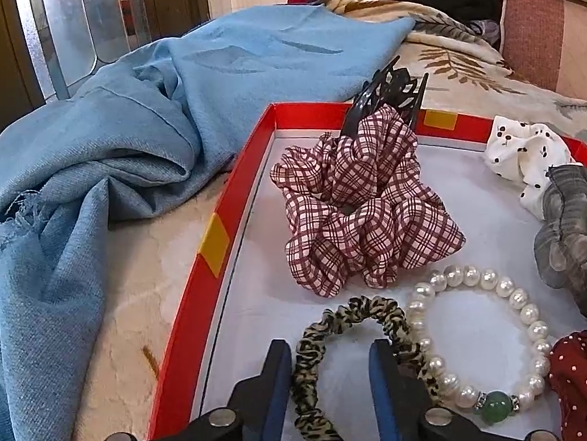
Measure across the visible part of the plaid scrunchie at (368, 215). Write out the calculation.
Physical size ~ 7.3 cm
Edges: (320, 137), (391, 282)
Apparent size = sqrt((391 - 320)**2 + (282 - 137)**2) = 161 px
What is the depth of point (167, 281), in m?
0.16
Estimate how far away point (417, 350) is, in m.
0.12
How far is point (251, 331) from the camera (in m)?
0.14
